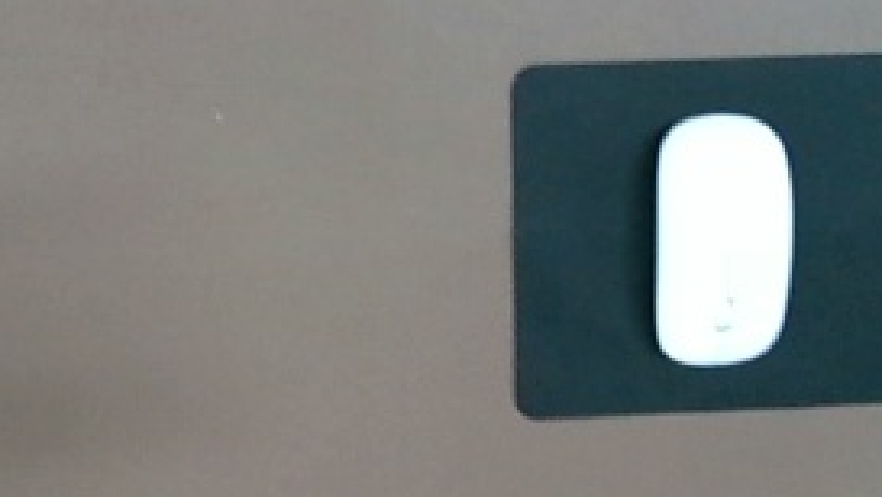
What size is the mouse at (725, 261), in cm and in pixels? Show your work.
Real size: about 11.5 cm
Opposite edges: (725, 114), (725, 366)
Apparent size = 366 - 114 = 252 px
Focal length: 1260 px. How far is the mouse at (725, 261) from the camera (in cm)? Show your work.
Depth = focal length * real size / apparent size = 1260 * 11.5 / 252 = 57.5 cm
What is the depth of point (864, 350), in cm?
57.4
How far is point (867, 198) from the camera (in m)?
0.562
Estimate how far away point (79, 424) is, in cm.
56.7
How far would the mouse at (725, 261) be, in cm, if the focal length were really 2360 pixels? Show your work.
Depth = focal length * real size / apparent size = 2360 * 11.5 / 252 = 107.7 cm
